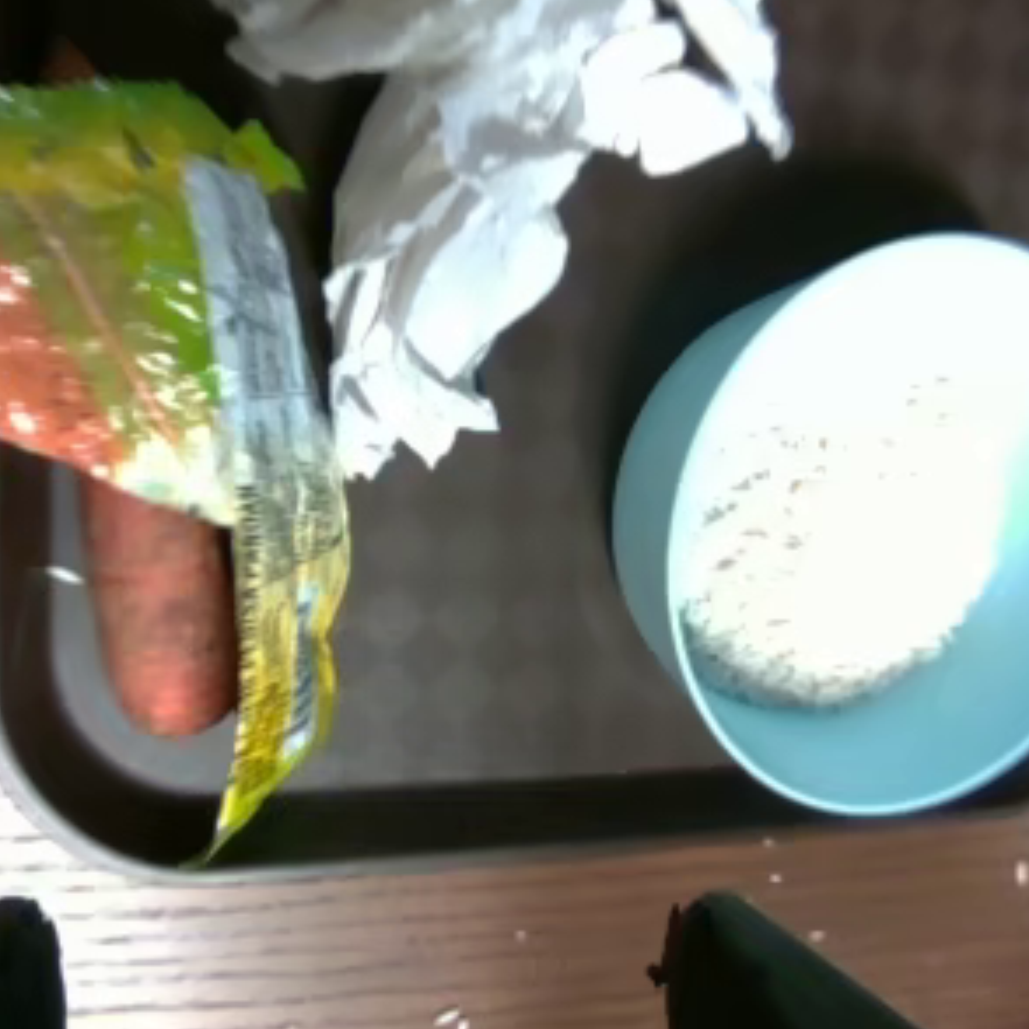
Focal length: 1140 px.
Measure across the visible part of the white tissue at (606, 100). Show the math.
Physical size ~ 7.8 cm
Edge pixels: (339, 183), (774, 49)
Size in the image = sqrt((774 - 339)**2 + (183 - 49)**2) = 455 px
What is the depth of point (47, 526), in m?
0.227
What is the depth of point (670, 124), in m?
0.217
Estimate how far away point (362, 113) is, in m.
0.229
